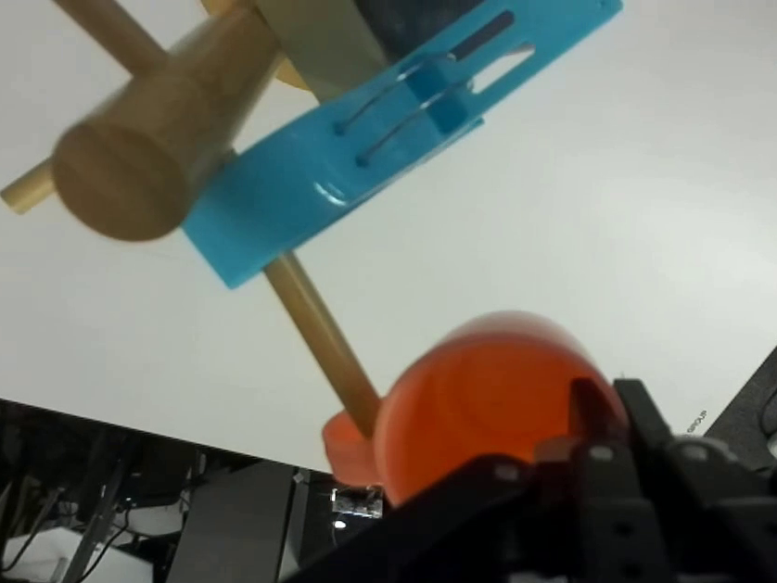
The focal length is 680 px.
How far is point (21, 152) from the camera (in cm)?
44.4
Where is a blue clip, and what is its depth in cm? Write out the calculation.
Location: (342, 151)
Endpoints: (376, 77), (430, 157)
Span in pixels = sqrt((430 - 376)^2 + (157 - 77)^2) = 97 px
Actual span: about 2.5 cm
Depth = focal length * actual span / span in pixels = 680 * 2.5 / 97 = 17.5 cm
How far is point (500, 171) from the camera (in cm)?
48.0
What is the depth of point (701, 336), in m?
0.58
